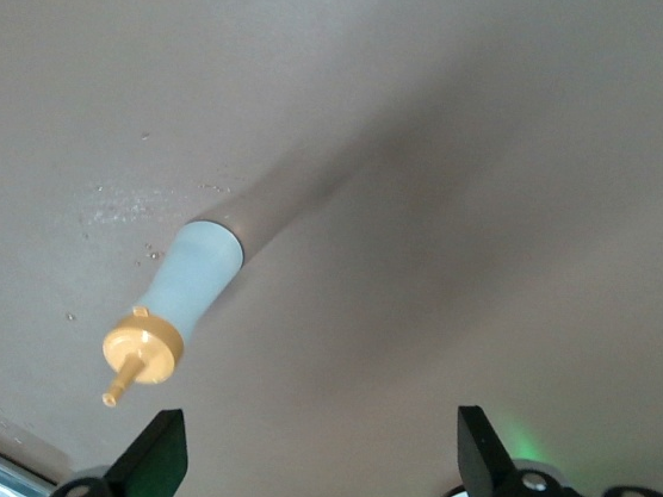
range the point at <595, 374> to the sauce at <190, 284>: 18 inches.
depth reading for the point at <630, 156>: 15 inches.
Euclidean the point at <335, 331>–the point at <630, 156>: 13 inches.
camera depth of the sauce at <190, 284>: 14 inches.
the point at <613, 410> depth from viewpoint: 21 inches.
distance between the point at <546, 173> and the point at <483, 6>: 6 inches.
